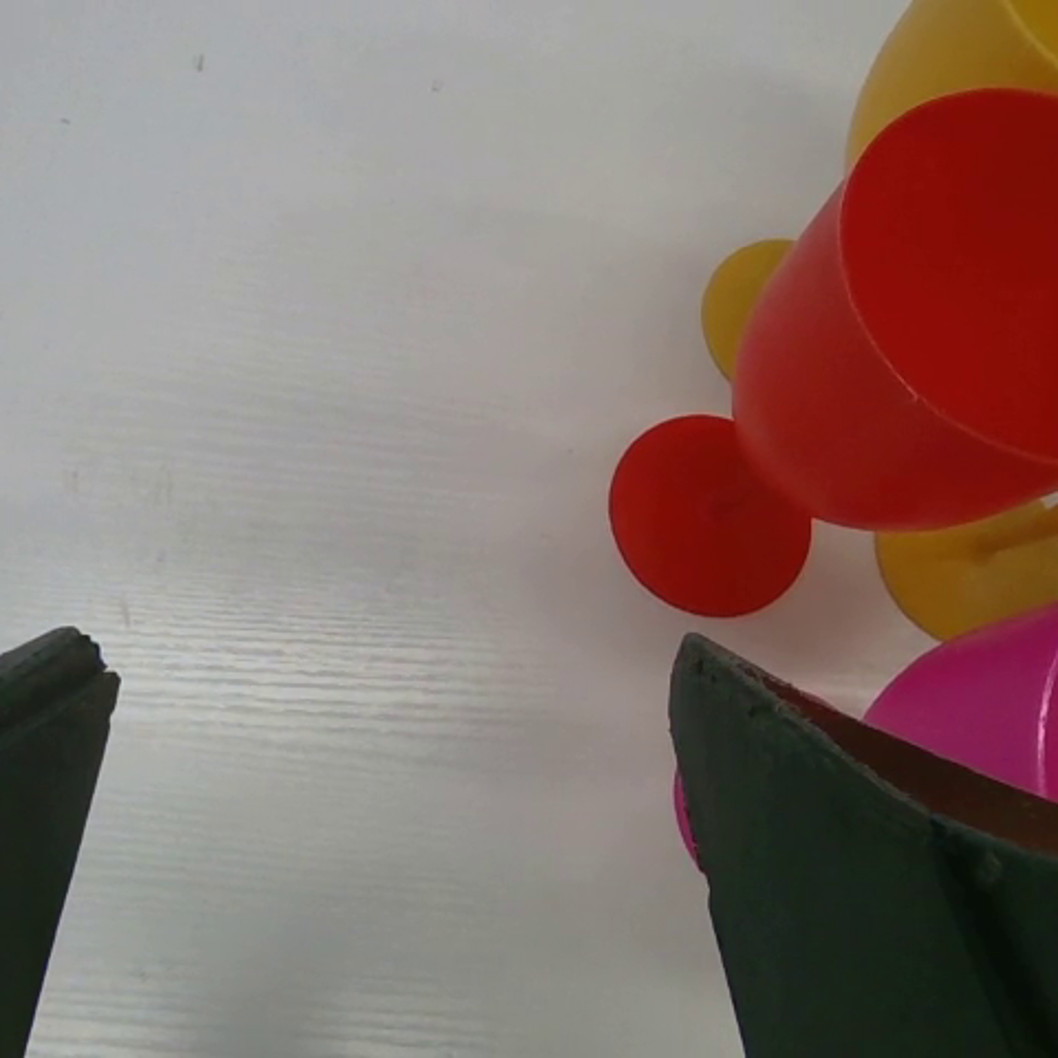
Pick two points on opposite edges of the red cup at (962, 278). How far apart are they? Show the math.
Actual span ≈ 8.0 cm
Endpoints: (904, 115), (1039, 495)
Apparent span = √((1039 − 904)² + (495 − 115)²) = 403 px
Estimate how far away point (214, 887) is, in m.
0.291
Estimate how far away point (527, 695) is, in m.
0.318
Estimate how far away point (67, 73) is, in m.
0.355
